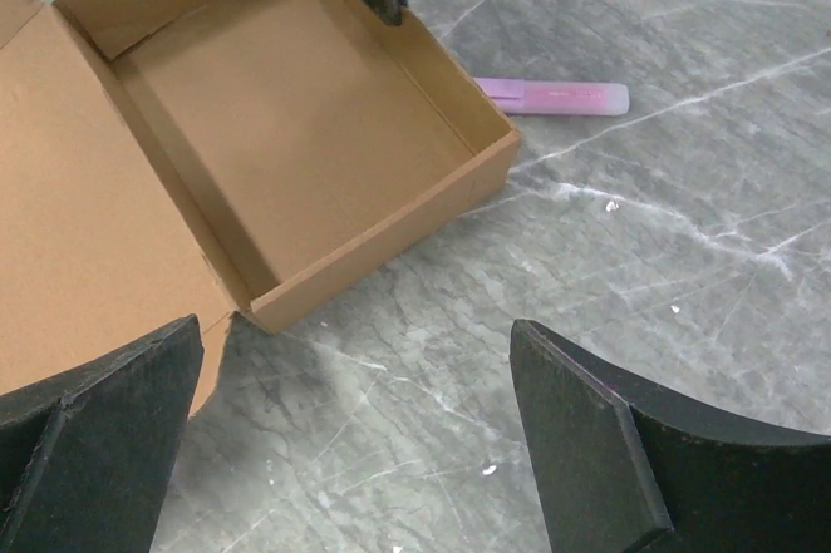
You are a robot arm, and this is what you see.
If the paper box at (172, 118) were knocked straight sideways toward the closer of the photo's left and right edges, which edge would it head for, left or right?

Left.

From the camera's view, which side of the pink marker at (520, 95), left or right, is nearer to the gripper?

Left.

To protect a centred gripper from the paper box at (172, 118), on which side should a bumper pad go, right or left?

Left.

